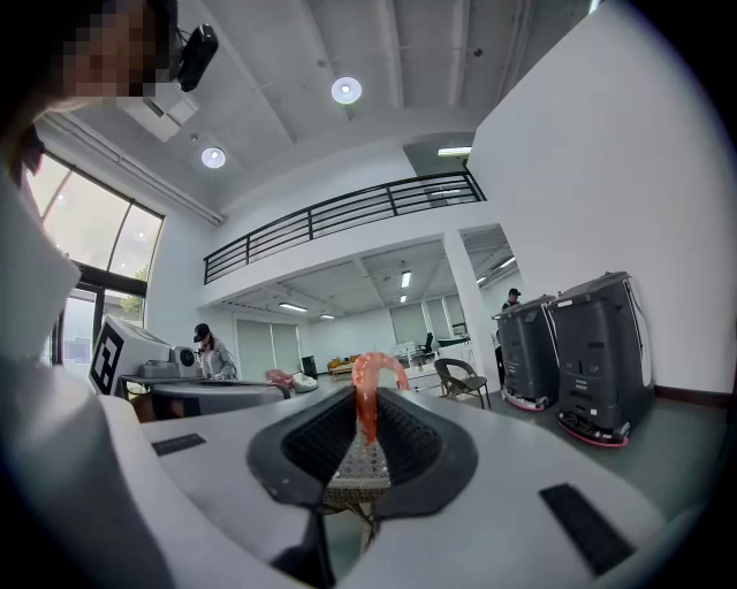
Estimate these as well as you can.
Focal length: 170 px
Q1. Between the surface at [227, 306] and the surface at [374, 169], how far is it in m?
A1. 4.61

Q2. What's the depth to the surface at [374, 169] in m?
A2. 2.93

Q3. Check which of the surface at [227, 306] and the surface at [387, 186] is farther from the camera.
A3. surface at [227, 306]

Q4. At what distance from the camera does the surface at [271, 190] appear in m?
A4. 3.18

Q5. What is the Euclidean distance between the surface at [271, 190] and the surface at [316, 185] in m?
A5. 1.14

